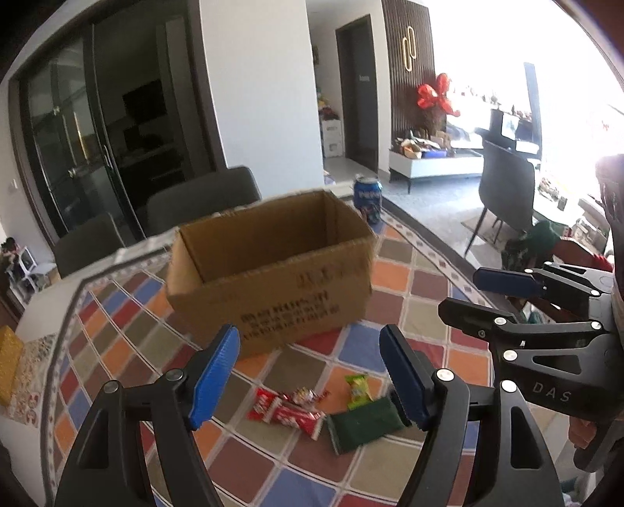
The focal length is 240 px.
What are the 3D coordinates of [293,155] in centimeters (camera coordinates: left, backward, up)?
(9.7, -135.9, 66.7)

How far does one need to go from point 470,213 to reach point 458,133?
1.180 meters

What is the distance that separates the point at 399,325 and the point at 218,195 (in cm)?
61.5

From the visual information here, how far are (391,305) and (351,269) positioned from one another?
14.0 centimetres

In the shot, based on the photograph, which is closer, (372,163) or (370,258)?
(370,258)

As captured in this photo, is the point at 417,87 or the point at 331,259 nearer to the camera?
the point at 331,259

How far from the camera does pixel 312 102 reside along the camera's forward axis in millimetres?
1182

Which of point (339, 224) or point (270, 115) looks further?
point (270, 115)

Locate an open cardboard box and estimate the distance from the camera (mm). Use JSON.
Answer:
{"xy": [273, 269], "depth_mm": 223}

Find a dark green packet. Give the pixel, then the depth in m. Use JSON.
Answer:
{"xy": [365, 423], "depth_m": 0.219}

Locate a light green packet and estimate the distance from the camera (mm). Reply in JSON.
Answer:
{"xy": [359, 390], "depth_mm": 247}

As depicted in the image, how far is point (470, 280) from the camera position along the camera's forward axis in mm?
370

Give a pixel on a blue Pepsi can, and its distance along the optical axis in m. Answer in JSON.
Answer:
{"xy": [367, 197], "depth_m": 0.475}

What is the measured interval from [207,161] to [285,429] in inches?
60.10

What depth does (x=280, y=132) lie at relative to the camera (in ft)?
4.076

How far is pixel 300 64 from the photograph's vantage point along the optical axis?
39.72 inches

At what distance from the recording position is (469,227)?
1.741m

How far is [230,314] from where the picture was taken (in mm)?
243

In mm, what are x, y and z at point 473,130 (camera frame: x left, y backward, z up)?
(-2180, -2250, 1785)

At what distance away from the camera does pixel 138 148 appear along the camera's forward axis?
247.8cm

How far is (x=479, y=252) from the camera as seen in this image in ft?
4.847
